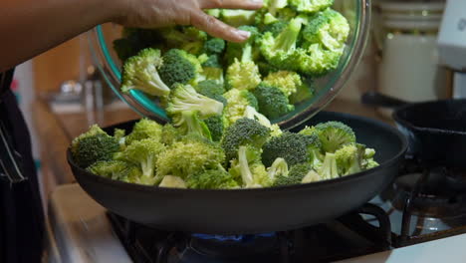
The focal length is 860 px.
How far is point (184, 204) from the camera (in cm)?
73.4
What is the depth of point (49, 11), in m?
0.823
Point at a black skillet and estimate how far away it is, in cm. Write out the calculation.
Location: (253, 202)
Edge pixels: (95, 199), (396, 172)
Span in pixels = √((396 − 95)² + (199 − 172)²) = 302 px
Physical span ≈ 26.1 cm
Distance from the camera = focal length × physical span ÷ span in pixels = 860 × 26.1 ÷ 302 = 74.3 cm
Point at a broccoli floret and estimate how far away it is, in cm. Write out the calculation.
Location: (190, 157)
Edge pixels: (156, 164), (223, 151)
Span in pixels = √((223 − 156)² + (164 − 151)²) = 68 px
Physical span ≈ 6.2 cm
Distance from the camera = focal length × physical span ÷ span in pixels = 860 × 6.2 ÷ 68 = 78.4 cm
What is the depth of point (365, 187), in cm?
75.6
